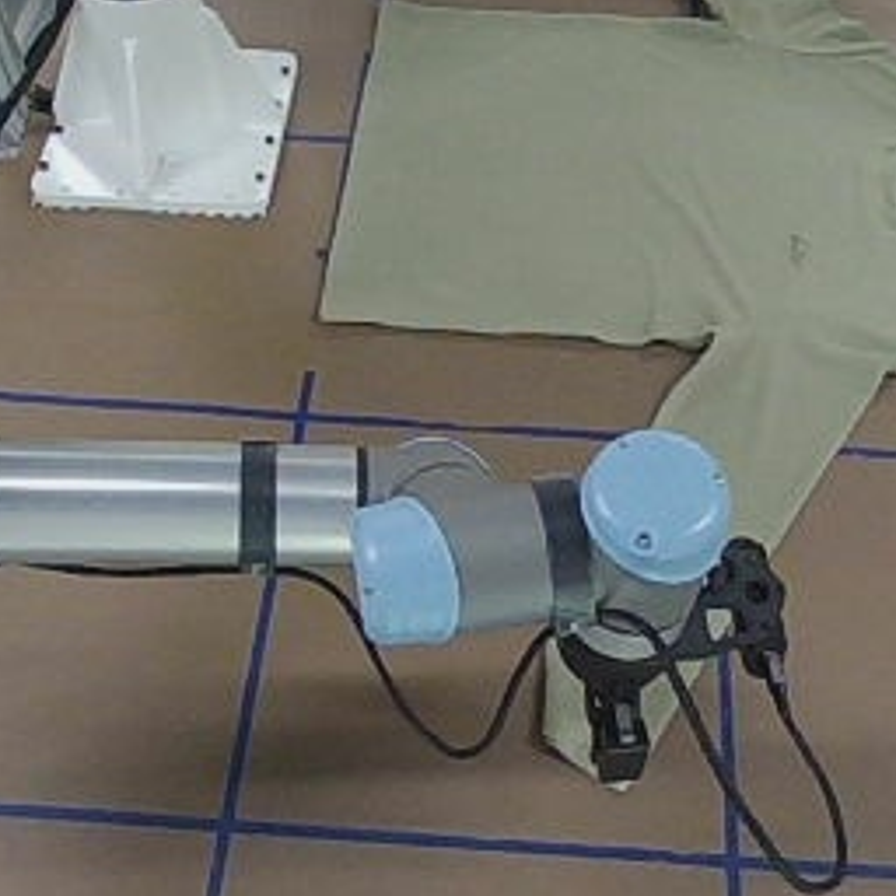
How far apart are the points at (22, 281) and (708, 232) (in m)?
0.728
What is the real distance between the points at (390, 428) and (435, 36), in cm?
59.4
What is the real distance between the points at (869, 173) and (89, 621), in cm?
96.0
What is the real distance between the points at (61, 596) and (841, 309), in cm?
81.2
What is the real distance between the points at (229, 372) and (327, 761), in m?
0.422
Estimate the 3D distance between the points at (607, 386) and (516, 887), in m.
0.498
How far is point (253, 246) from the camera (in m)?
1.382
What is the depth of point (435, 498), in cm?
67.1
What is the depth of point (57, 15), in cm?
134.0
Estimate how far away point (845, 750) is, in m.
1.061
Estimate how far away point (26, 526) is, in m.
0.739
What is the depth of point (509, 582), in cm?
65.0
